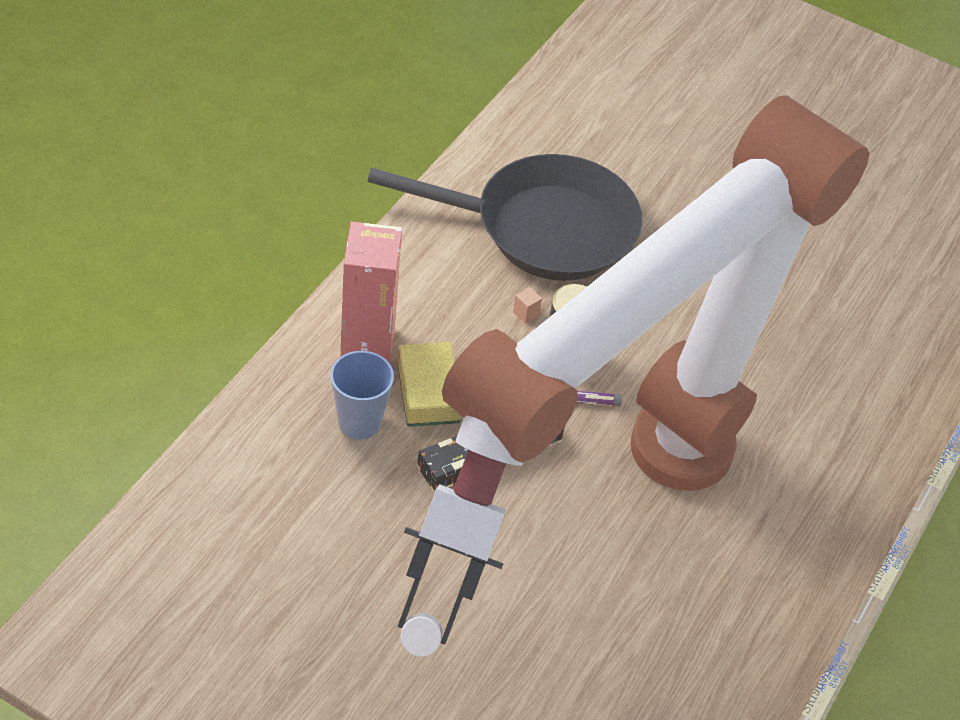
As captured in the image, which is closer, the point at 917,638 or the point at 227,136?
the point at 917,638

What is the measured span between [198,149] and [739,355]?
1.949m

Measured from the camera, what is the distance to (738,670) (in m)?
2.107

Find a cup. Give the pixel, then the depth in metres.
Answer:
(361,392), 2.292 metres

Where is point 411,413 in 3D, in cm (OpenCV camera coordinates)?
(-9.1, 7.1, 227.5)

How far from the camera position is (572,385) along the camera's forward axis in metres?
1.940

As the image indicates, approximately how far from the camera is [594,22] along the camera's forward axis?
2861mm

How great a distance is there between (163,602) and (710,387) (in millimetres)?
728

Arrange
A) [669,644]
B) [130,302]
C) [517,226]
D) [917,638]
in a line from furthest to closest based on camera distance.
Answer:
[130,302] > [917,638] > [517,226] > [669,644]

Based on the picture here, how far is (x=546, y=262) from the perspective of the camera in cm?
250.3

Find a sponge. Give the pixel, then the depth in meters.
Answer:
(425, 383), 2.295 meters

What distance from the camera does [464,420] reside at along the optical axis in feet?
6.392

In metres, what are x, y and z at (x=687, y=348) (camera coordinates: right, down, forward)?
(0.261, -0.014, 2.161)

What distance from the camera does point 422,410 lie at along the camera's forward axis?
2.273m

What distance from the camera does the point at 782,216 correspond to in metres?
1.952

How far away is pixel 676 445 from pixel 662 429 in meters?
0.028

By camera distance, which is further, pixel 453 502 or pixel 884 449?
pixel 884 449

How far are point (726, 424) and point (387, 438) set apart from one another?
44.8 cm

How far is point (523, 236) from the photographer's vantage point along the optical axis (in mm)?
2532
